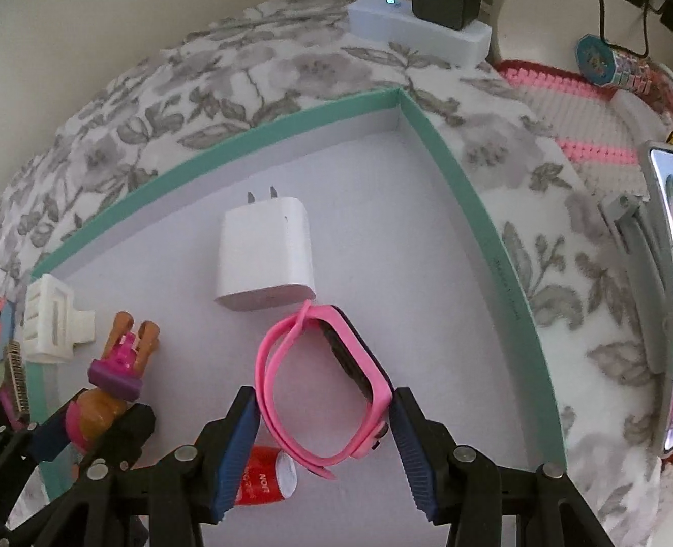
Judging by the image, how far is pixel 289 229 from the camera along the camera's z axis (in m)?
0.129

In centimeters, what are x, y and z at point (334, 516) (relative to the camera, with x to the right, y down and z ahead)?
(0.1, 10.8, 11.0)

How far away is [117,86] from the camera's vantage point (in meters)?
0.285

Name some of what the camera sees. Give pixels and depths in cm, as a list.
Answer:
- tray (467, 198): 12.6 cm
- pink smartwatch (326, 386): 13.0 cm
- white charger (264, 253): 12.7 cm

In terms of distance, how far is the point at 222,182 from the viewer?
0.174 metres

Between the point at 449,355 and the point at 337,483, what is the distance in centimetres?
7.6

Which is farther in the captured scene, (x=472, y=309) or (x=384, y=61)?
(x=384, y=61)

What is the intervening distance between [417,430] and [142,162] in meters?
0.262

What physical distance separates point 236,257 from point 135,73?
14.65 inches

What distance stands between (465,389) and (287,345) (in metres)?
0.078

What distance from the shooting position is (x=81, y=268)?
0.182 meters

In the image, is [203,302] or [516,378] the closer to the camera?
[516,378]

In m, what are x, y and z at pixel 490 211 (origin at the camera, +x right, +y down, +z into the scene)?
(0.081, -0.034, 0.148)

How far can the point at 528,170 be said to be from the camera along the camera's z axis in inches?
6.05

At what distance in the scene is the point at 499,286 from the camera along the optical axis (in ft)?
0.393

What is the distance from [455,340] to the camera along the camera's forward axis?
0.422 ft

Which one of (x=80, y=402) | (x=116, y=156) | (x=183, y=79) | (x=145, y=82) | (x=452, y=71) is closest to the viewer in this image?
(x=80, y=402)

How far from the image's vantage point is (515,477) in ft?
0.198
